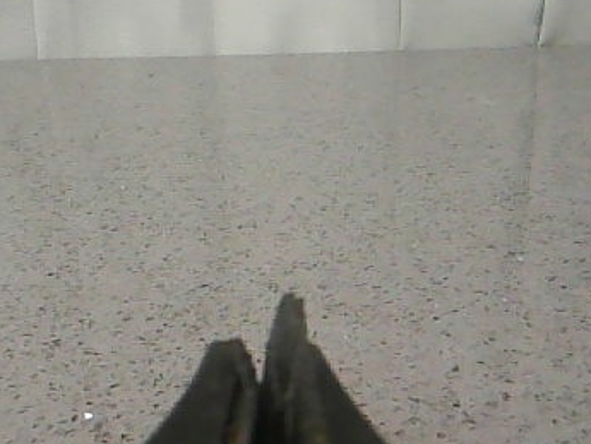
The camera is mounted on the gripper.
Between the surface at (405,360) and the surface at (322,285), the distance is 6.2 centimeters.
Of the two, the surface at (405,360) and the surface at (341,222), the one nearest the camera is the surface at (405,360).
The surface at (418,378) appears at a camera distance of 27.9 centimeters.
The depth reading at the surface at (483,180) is 44.2 centimeters.
